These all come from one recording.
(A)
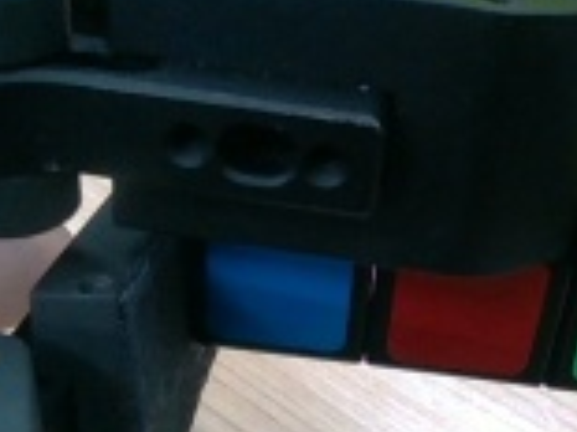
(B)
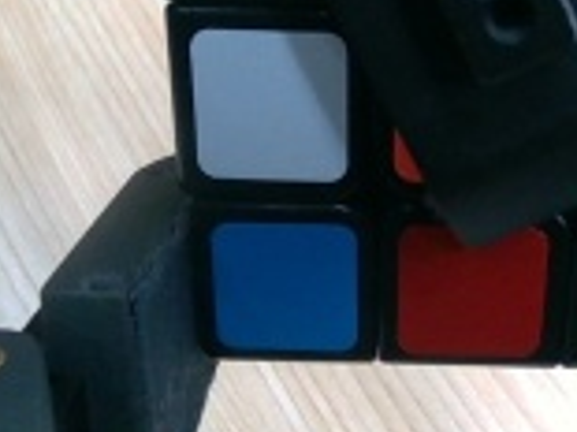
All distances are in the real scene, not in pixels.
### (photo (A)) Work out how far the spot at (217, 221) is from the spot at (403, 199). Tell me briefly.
Around 1.6 centimeters.

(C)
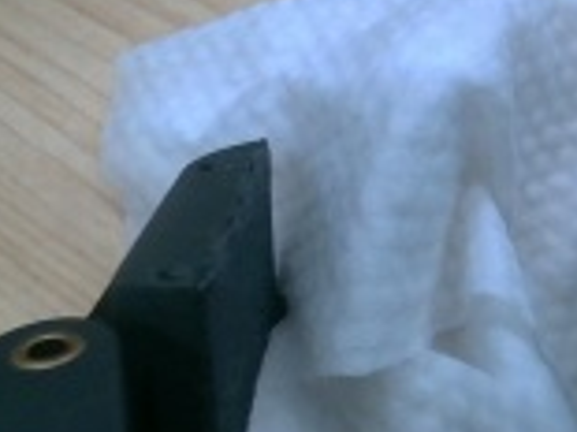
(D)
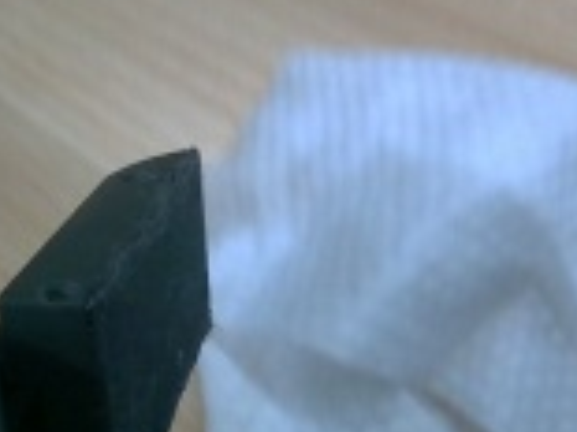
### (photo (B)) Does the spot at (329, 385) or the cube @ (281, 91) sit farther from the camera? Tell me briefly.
That's the spot at (329, 385).

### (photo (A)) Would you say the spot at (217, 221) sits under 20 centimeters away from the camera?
yes

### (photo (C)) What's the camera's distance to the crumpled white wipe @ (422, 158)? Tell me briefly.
About 10.9 centimeters.

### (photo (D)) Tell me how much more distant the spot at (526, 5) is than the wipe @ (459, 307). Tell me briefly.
The spot at (526, 5) is 3.6 centimeters farther back.

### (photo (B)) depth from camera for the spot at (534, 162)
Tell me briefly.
Roughly 6.4 centimeters from the viewpoint.

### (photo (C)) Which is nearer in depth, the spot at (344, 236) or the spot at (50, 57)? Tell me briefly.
The spot at (344, 236) is closest.

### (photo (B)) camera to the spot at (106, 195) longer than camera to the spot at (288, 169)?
yes

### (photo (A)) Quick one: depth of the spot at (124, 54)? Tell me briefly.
Close to 6.7 centimeters.

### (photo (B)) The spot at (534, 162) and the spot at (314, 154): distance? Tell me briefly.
The distance is about 2.1 centimeters.

